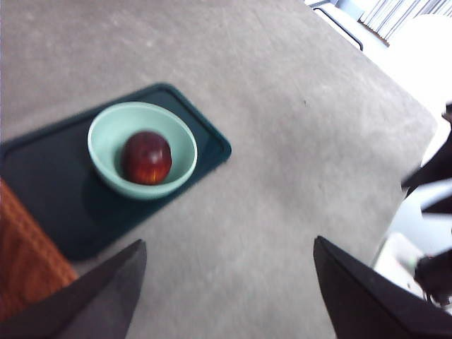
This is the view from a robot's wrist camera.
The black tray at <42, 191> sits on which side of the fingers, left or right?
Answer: Left for the black tray at <42, 191>.
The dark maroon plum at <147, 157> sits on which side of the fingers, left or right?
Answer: Left for the dark maroon plum at <147, 157>.
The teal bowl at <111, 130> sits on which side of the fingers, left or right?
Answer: Left for the teal bowl at <111, 130>.
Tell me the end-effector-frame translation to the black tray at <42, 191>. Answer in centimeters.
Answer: Move 20.5 cm left, 7.3 cm down and 21.3 cm forward.
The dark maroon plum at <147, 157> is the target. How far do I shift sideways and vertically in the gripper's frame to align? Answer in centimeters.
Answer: Go 9.5 cm left and 4.2 cm down.
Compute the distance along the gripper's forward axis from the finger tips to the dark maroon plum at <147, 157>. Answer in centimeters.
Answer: That'd be 23.7 cm.
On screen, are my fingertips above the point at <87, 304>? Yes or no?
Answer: Yes.
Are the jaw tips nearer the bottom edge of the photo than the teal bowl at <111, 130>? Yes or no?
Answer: Yes.
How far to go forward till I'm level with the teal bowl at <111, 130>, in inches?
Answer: I'd say 11.0 in.
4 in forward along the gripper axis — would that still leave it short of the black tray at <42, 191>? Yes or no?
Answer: Yes.
